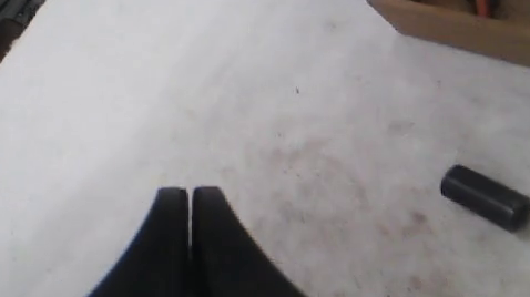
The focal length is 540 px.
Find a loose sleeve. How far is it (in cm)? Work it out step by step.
Pixel: (486, 196)
Edges: (478, 215), (494, 181)
Apparent size = √((494 - 478)² + (215 - 181)²) = 38 px
Actual size ≈ 1.7 cm
Distance = focal length · actual size / apparent size = 540 · 1.7 / 38 = 24.2 cm
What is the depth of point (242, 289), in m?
0.08
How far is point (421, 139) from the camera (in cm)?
28.9
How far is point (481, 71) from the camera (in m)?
0.29
